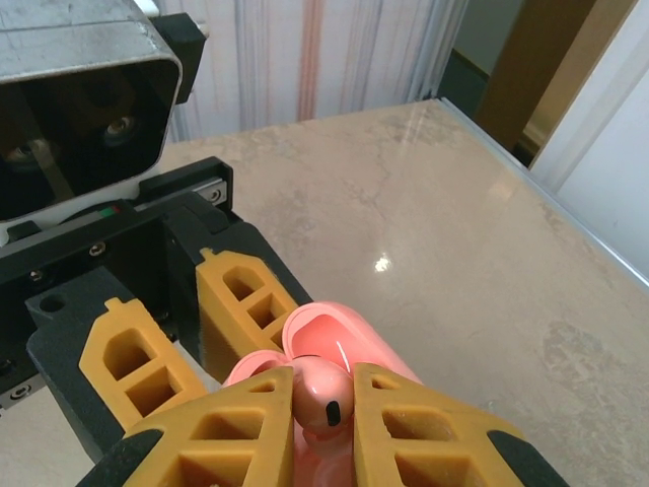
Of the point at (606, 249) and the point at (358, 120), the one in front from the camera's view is the point at (606, 249).
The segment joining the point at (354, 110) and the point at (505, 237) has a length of 39.5 cm.
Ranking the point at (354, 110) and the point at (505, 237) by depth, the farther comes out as the point at (354, 110).
